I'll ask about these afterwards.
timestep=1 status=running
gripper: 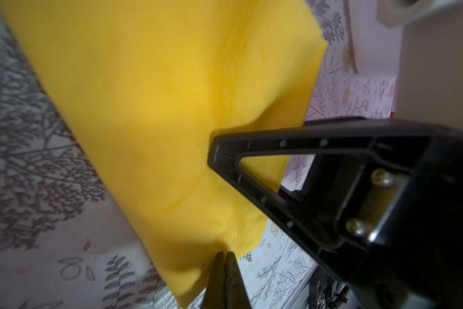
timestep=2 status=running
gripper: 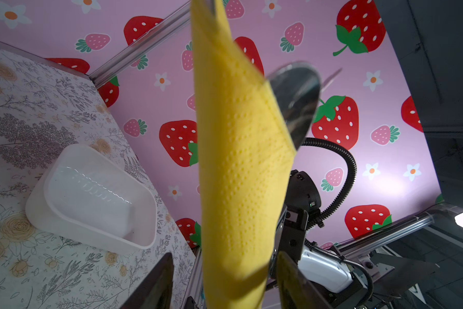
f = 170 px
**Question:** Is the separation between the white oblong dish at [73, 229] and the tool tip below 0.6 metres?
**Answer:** yes

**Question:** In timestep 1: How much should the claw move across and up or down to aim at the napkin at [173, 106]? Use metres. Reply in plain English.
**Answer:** Translate 0.021 metres left and 0.075 metres up.

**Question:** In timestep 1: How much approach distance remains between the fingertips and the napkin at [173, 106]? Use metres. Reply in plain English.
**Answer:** Around 0.012 metres forward.

